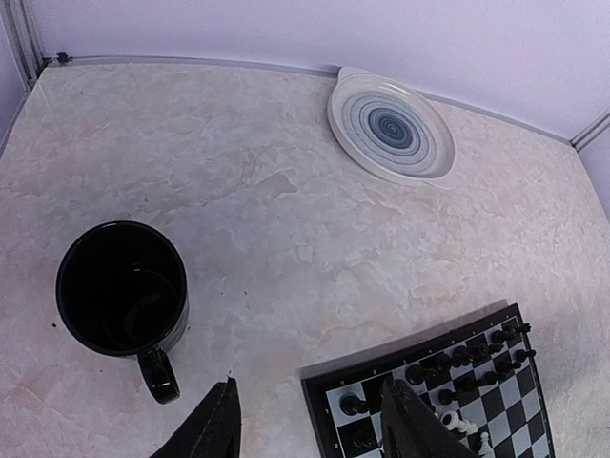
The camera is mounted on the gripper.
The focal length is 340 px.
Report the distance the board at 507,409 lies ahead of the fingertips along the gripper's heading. 10.8 centimeters
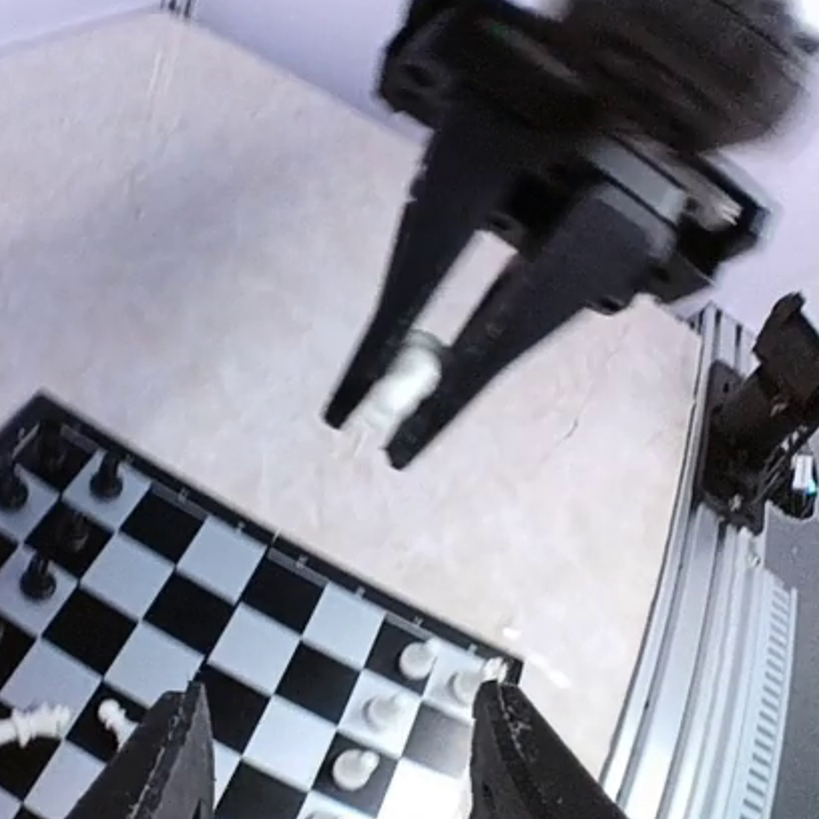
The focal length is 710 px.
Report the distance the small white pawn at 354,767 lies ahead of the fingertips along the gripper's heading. 10.2 centimeters
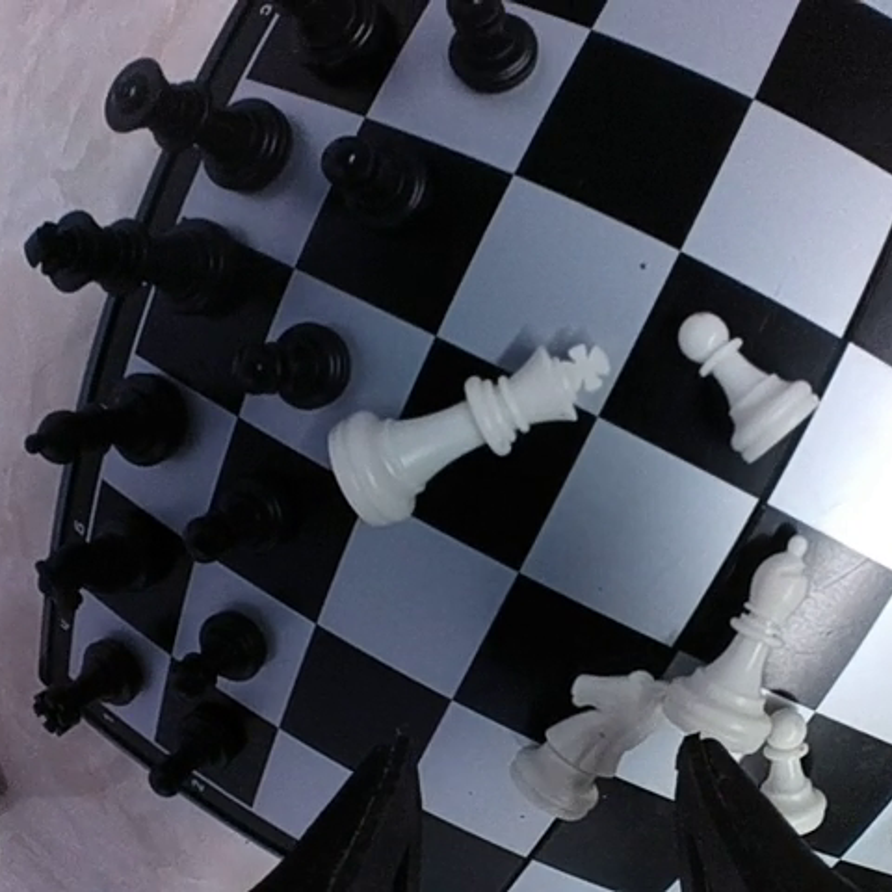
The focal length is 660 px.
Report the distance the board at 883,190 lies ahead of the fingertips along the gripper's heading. 4.6 centimeters
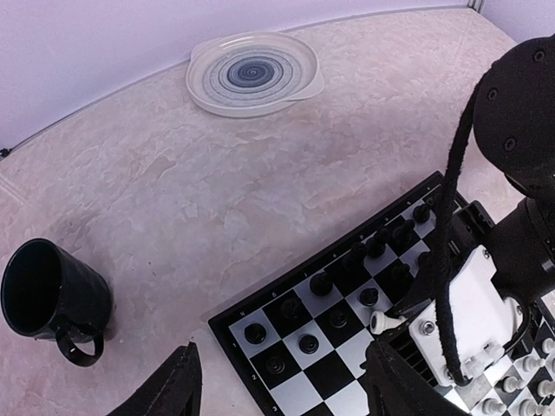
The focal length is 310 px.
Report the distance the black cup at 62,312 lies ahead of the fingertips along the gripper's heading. 7.4 centimeters
